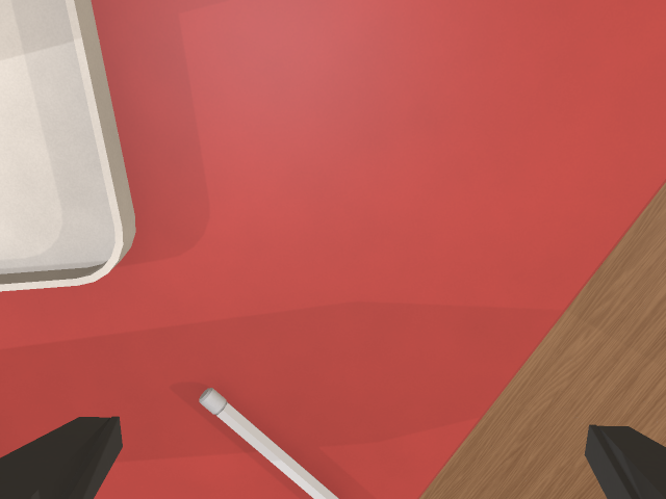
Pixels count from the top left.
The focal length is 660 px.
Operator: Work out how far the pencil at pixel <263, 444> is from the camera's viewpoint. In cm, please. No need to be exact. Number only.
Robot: 29
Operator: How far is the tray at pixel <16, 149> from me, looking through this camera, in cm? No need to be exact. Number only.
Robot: 25
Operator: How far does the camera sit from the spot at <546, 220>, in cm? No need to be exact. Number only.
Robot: 25
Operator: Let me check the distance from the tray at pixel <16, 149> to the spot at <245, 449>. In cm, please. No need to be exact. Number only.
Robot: 15
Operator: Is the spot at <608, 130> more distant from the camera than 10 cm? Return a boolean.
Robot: True
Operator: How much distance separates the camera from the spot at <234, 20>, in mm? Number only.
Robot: 234
